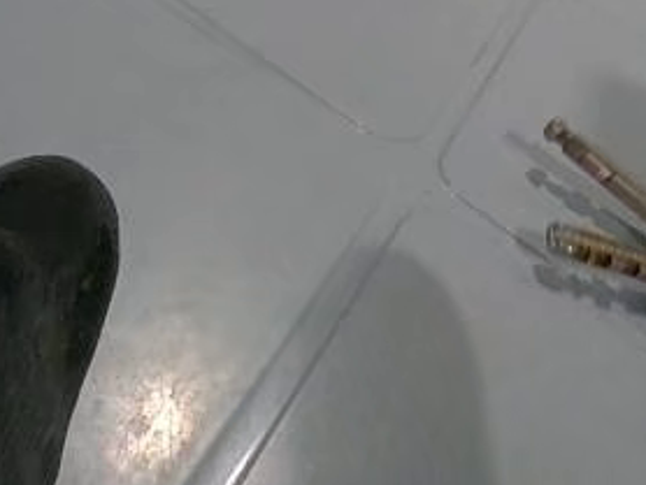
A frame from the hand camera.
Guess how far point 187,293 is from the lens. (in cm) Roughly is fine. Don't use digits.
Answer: Fourteen centimetres
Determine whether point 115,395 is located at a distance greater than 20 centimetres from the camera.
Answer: No
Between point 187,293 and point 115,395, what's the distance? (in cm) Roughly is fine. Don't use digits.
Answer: Two centimetres
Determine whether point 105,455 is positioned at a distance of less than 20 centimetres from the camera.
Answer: Yes
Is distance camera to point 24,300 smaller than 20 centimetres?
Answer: Yes
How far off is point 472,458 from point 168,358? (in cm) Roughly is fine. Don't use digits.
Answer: Four centimetres
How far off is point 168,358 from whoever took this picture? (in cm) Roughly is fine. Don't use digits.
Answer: Thirteen centimetres
